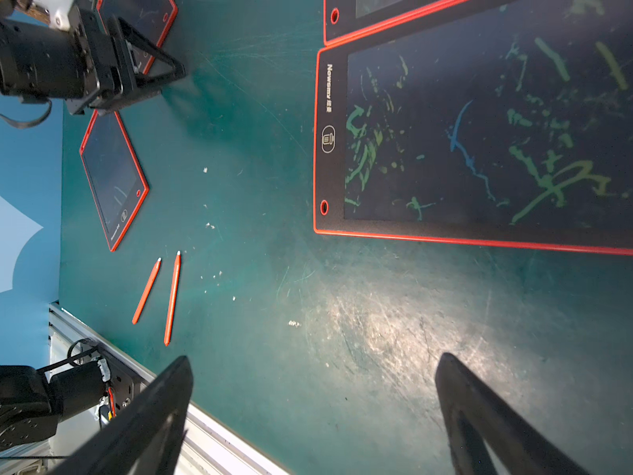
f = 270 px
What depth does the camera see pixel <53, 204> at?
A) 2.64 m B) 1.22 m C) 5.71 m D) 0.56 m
D)
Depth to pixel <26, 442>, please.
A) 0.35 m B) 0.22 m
A)
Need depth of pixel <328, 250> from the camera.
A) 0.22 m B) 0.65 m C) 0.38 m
A)
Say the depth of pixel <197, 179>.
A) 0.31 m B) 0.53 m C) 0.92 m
A)
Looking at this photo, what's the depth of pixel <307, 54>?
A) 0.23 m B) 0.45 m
A)
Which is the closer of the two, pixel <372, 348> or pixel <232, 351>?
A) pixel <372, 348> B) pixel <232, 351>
A)
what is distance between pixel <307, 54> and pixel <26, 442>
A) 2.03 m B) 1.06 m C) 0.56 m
C)
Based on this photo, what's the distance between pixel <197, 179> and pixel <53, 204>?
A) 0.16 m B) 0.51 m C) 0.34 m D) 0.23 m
B)
